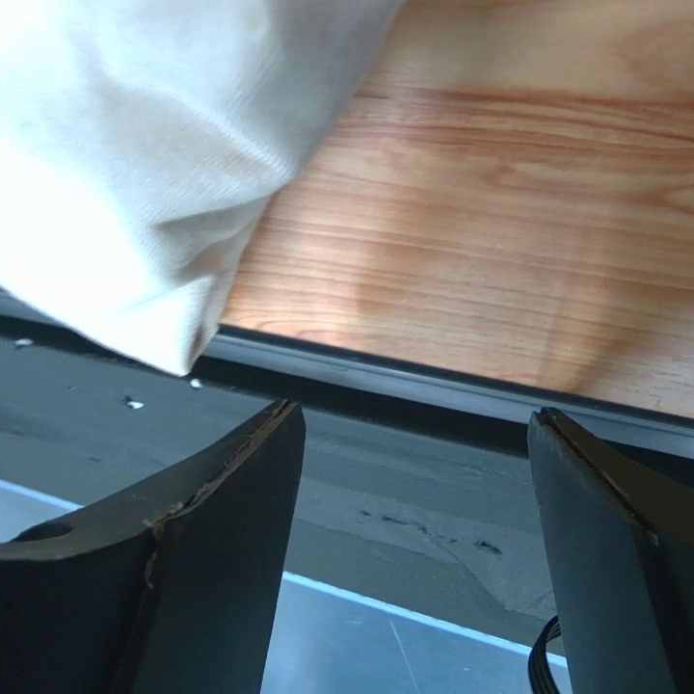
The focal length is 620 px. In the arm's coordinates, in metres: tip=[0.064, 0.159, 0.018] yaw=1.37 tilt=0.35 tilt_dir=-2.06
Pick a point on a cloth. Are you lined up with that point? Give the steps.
Cloth: at (75, 133)
Going straight down, the gripper lands at: (431, 379)
Gap right in the image ≈ -0.048 m
Gap up in the image ≈ 0.074 m
Image right, in the arm's axes = (cos(yaw), sin(yaw)) = (cos(1.37), sin(1.37)) = (0.199, 0.980)
Image up, in the arm's axes = (-sin(yaw), cos(yaw)) = (-0.980, 0.199)
Move = gap right × image right + gap up × image up = -0.048 × (0.199, 0.980) + 0.074 × (-0.980, 0.199) = (-0.082, -0.032) m
Goal = tip + move = (0.064, 0.159) + (-0.082, -0.032) = (-0.018, 0.127) m
Distance to move = √((-0.082)² + (-0.032)²) = 0.088 m
Lined up (within 0.02 m)? 0.088 ≥ 0.02, so no
